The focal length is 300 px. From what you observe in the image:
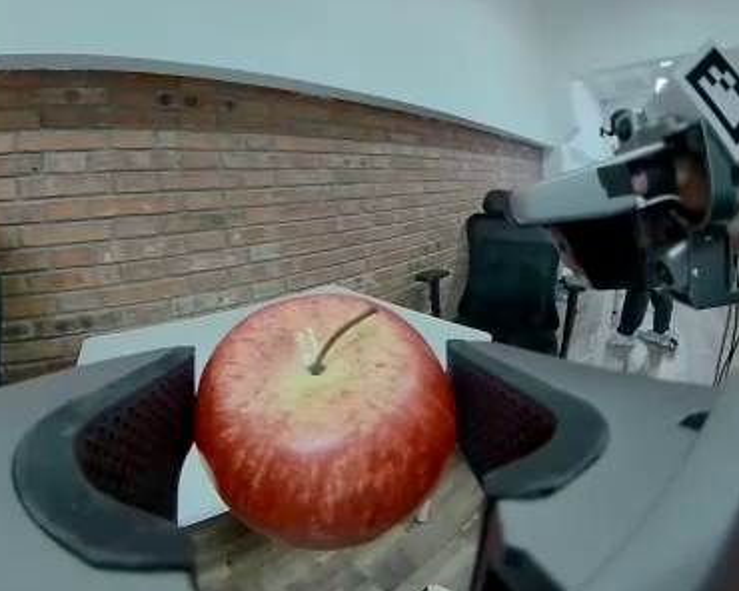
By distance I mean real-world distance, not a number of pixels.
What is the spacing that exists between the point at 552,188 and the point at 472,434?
15.1cm

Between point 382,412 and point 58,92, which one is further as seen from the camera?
point 58,92

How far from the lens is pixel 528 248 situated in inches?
56.37

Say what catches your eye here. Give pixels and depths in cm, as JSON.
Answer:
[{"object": "brick wall", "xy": [86, 162], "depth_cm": 48.1}]

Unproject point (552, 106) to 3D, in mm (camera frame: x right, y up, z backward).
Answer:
(1909, 1744, -2430)

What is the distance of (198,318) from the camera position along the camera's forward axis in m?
0.781

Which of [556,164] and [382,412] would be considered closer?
[382,412]

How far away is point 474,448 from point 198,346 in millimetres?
701

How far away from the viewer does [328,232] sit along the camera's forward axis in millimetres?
1029

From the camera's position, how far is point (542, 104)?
2.177 metres

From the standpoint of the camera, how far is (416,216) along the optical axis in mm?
1352

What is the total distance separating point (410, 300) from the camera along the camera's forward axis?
1433 millimetres

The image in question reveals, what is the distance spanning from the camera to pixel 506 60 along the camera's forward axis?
5.233 feet

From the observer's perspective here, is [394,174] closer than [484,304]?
Yes

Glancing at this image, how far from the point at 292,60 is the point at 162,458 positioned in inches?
35.72

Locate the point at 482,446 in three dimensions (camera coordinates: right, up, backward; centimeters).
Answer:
(3.4, -4.6, -9.0)

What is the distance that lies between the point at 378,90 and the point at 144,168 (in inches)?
31.21

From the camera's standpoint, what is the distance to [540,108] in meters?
2.152
